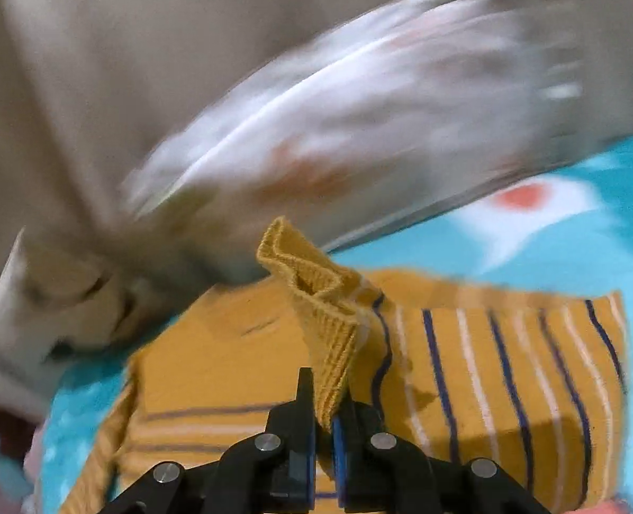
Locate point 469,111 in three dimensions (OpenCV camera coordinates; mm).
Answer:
(139, -138, 255)

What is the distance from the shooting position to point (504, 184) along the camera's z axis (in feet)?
0.994

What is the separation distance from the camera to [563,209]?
0.813 feet

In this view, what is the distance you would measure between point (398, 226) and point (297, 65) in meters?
0.194

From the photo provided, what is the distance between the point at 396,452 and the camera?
0.068m

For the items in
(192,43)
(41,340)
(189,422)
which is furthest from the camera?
(41,340)

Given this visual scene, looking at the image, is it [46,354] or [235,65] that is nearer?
[235,65]

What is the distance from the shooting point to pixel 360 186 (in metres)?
0.310

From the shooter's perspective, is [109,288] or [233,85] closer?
[233,85]

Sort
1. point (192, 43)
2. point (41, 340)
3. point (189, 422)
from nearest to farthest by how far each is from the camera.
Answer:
point (192, 43)
point (189, 422)
point (41, 340)

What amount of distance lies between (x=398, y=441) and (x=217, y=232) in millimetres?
319

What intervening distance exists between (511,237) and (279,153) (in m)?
0.224

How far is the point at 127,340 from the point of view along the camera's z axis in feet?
1.463

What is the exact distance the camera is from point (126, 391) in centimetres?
36.4

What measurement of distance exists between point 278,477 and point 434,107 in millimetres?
288

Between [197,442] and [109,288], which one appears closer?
[197,442]

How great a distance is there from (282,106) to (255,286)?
0.683 ft

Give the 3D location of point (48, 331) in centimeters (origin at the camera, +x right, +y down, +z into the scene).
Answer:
(-38.8, 9.5, 34.3)

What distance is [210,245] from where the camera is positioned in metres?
0.376

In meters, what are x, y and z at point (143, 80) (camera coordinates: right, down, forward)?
(-0.170, -0.181, 0.257)

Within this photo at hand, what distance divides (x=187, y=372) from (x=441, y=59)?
0.415 metres

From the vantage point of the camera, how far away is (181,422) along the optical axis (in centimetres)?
29.9

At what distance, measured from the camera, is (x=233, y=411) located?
280 millimetres
